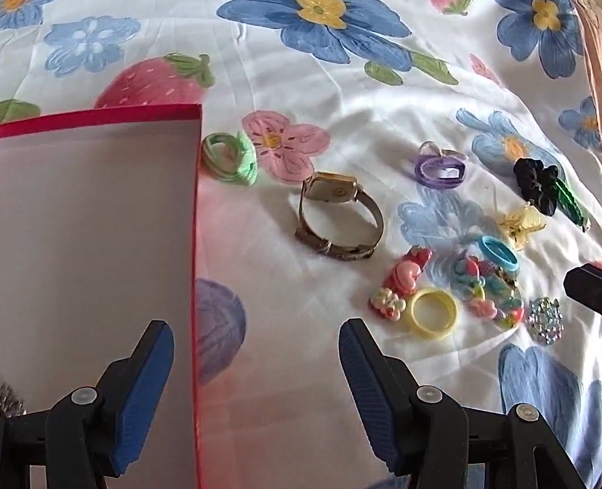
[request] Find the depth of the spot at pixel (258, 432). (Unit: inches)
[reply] The spot at pixel (258, 432) sits about 6 inches away.
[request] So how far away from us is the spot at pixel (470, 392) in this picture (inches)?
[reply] Maybe 7 inches.
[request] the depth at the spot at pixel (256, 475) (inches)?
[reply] Somewhere near 5 inches.
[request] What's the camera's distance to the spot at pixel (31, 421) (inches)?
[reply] Roughly 2 inches.
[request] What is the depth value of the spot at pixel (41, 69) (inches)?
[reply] Maybe 11 inches.
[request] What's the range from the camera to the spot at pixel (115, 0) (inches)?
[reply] Its depth is about 13 inches.
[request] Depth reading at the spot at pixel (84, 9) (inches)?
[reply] It's roughly 12 inches from the lens.
